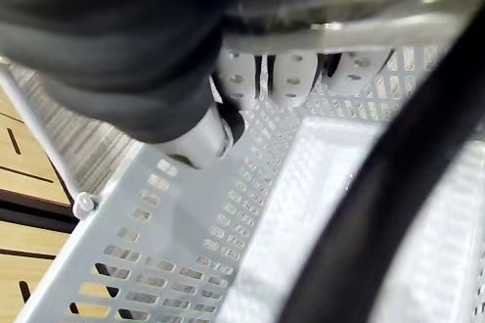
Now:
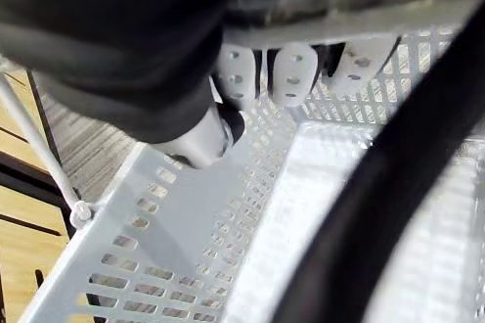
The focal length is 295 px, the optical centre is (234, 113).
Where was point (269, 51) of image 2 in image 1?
on the gripper
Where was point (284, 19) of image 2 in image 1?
on the gripper
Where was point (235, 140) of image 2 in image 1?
on the gripper
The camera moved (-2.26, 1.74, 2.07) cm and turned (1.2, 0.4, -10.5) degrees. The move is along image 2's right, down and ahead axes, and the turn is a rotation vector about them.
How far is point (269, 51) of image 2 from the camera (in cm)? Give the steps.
Same point in image 1: it moves with the camera, so can't triangulate
Estimated depth ≈ 9.4 cm
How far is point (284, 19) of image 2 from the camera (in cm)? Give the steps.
Same point in image 1: it moves with the camera, so can't triangulate
Estimated depth ≈ 6.5 cm
